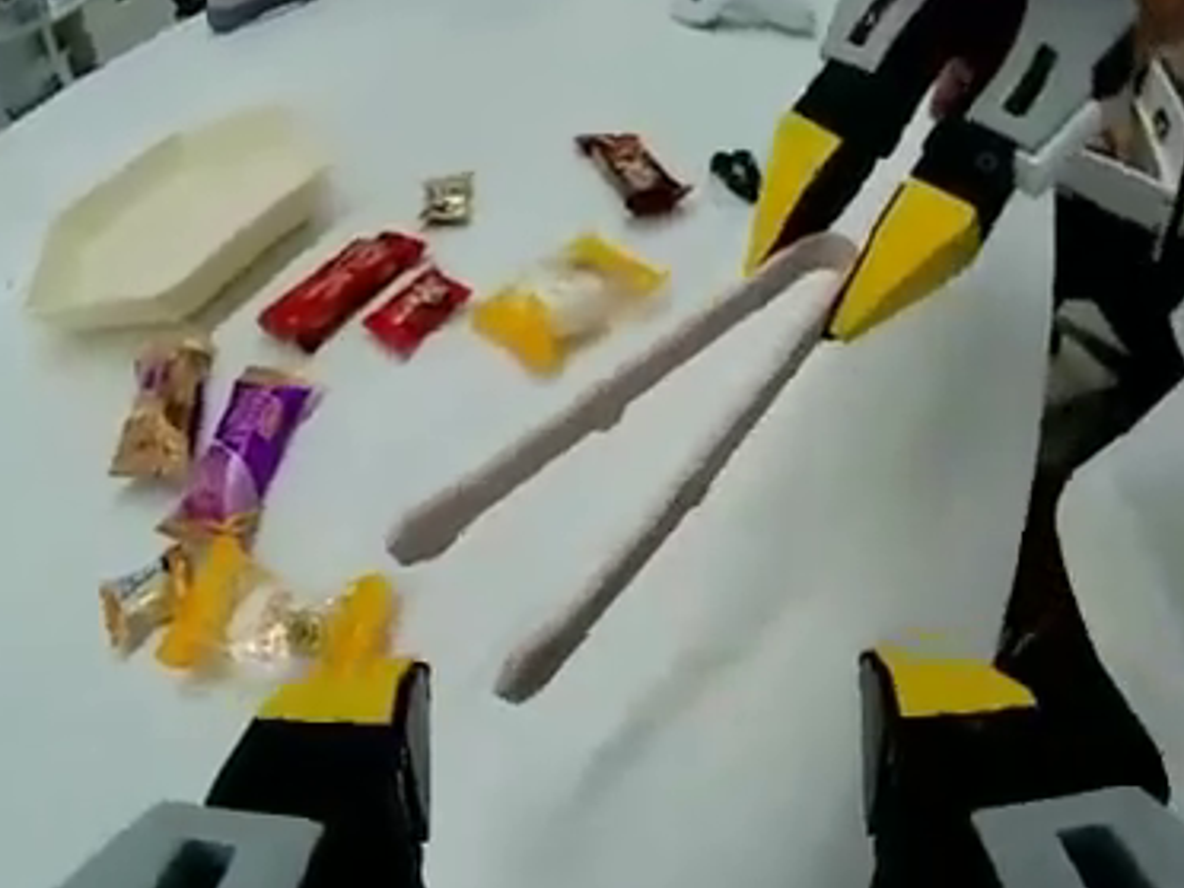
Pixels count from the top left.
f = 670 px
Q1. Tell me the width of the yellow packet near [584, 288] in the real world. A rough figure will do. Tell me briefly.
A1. Maybe 38 mm.

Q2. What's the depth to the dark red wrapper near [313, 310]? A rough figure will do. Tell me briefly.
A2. 278 mm, roughly.

